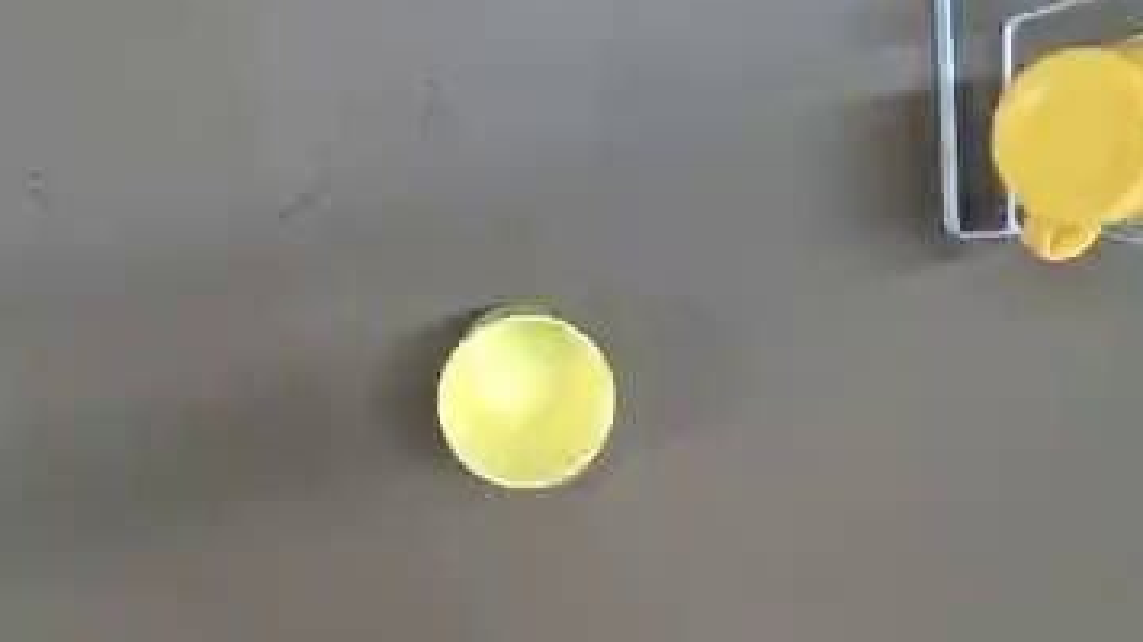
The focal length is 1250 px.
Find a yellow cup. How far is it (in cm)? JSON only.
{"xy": [524, 396], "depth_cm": 54.3}
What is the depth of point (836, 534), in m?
0.627
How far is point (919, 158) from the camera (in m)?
0.596
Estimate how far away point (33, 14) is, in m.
0.592
